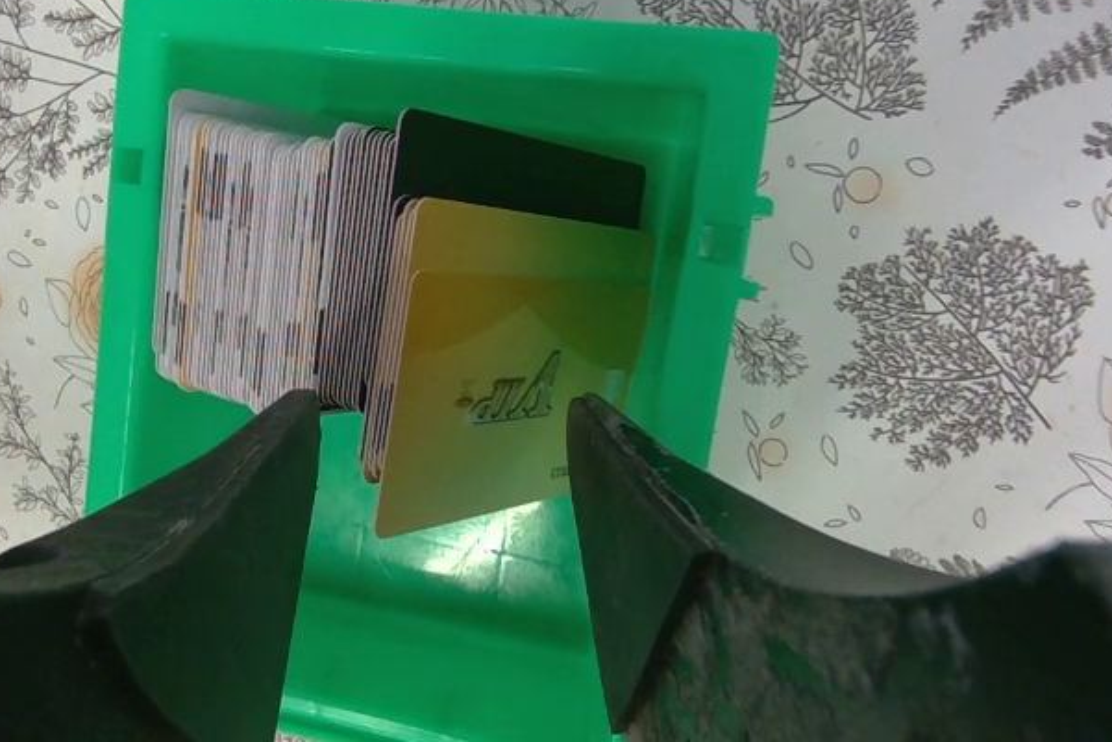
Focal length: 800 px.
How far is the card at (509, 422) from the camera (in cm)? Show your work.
Physical span ≈ 5.2 cm
Opposite edges: (497, 509), (530, 278)
Span in pixels = √((530 − 497)² + (509 − 278)²) = 233 px
Distance from the camera = focal length × physical span ÷ span in pixels = 800 × 5.2 ÷ 233 = 17.9 cm
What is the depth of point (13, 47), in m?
0.244
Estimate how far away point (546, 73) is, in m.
0.137
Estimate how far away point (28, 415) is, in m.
0.256
